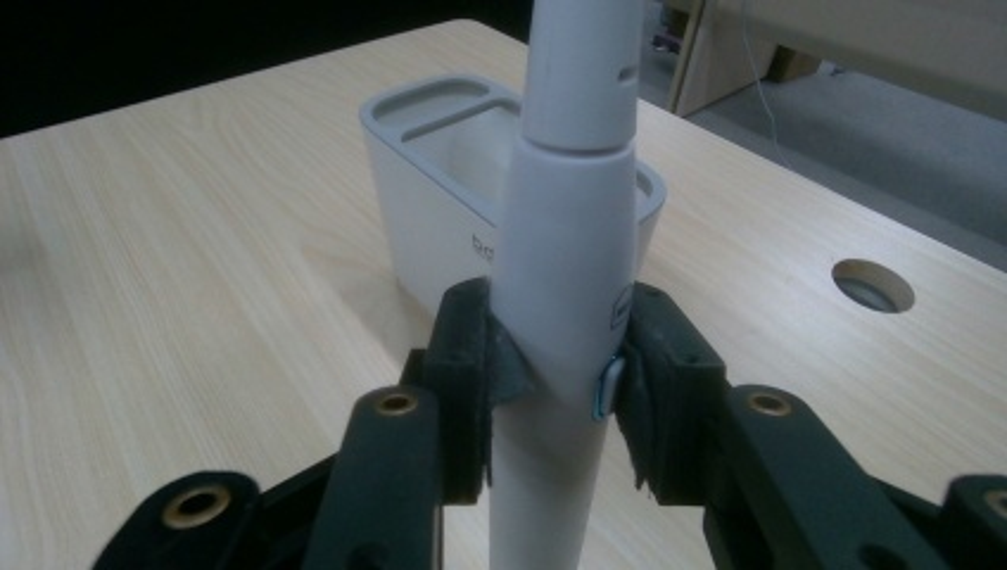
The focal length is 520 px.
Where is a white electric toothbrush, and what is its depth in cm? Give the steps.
Location: (564, 269)
Edge pixels: (492, 279), (629, 289)
Apparent size = √((629 - 492)² + (289 - 279)²) = 137 px
True size ≈ 2.3 cm
Depth = focal length × true size / apparent size = 520 × 2.3 / 137 = 8.7 cm
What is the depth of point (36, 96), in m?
0.501
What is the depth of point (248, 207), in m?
0.375
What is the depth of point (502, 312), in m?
0.090
